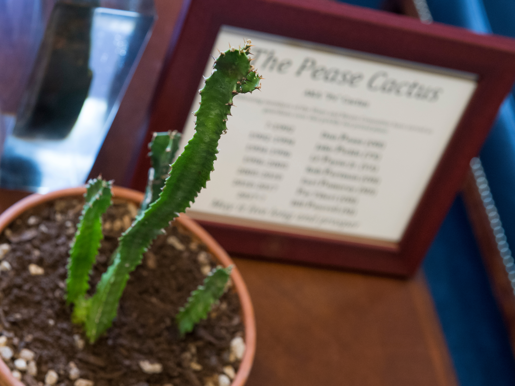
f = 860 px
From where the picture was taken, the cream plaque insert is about 51.2 centimeters away.
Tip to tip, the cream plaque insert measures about 17.0 centimeters.
